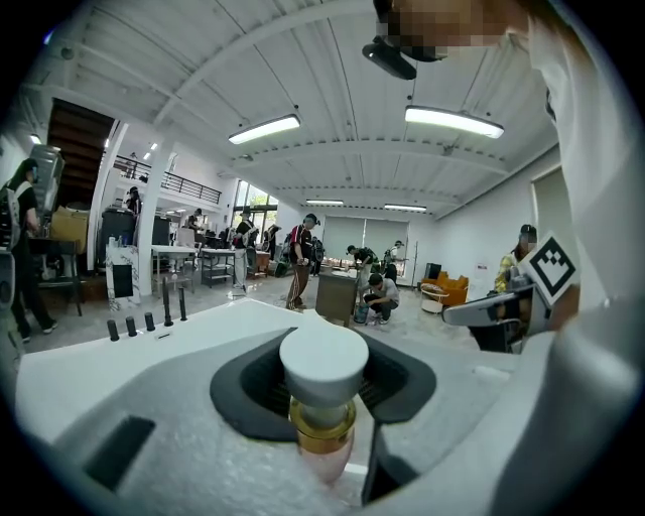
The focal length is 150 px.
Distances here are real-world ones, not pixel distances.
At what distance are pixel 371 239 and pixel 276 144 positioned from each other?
389.2 cm

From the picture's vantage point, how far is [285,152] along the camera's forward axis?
7.869ft

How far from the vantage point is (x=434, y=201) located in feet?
11.10

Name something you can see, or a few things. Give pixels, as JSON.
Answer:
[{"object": "bottle", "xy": [323, 376]}]

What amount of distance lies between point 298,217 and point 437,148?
13.713 ft

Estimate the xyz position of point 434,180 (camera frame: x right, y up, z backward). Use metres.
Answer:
(2.561, 1.681, -2.769)

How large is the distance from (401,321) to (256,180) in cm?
454.2

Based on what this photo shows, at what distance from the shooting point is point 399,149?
1.87 m

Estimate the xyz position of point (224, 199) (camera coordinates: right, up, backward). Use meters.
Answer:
(-3.810, 2.178, -5.117)

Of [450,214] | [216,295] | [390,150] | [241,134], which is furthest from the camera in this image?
[450,214]

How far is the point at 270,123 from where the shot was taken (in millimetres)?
1459

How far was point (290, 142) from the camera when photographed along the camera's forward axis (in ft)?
7.41

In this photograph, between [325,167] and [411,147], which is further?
[325,167]

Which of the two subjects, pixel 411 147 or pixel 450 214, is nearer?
pixel 411 147

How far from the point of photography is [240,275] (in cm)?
289.5

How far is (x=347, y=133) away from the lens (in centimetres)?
192.7

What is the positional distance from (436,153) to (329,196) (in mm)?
2957

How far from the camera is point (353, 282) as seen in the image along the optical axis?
5.827 feet
